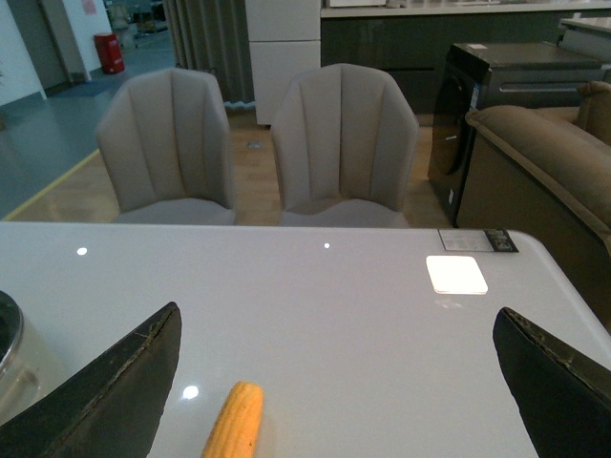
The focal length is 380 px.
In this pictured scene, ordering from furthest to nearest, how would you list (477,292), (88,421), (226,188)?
(226,188), (477,292), (88,421)

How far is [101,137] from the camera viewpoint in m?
1.191

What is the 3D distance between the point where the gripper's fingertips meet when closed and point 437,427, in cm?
41.1

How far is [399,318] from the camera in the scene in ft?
1.902

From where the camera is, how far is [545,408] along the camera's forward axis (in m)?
0.081

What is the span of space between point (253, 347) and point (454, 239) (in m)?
0.448

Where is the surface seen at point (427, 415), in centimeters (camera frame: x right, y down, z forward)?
(14.3, 21.4, 44.4)

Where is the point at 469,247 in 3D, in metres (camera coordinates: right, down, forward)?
(0.312, 0.027, 0.723)

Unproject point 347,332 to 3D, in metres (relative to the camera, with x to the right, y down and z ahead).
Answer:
(0.062, 0.145, 0.556)

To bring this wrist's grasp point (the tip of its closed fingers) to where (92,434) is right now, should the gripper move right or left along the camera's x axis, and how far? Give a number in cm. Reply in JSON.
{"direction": "left", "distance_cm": 4.5}

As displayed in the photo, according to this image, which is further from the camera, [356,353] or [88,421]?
[356,353]

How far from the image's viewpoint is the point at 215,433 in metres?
0.370

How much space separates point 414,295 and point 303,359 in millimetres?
222

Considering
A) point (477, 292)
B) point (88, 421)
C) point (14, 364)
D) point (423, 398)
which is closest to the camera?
point (88, 421)

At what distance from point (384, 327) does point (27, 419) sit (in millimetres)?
538

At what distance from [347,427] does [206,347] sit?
0.221 meters

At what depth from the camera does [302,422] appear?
43.1cm

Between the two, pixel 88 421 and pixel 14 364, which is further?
pixel 14 364

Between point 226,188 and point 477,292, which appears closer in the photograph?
point 477,292

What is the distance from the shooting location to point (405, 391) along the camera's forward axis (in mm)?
471

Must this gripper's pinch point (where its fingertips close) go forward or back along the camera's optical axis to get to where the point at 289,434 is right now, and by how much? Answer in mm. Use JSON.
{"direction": "forward", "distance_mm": 317}

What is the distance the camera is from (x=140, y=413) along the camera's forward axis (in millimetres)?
80

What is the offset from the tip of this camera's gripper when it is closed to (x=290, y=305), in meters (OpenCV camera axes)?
(-0.032, 0.092, 0.505)

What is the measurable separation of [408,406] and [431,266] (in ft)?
0.945

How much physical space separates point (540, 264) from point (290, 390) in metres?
0.510

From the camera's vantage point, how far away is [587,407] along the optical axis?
2.79 inches

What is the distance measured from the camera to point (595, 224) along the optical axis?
94.5cm
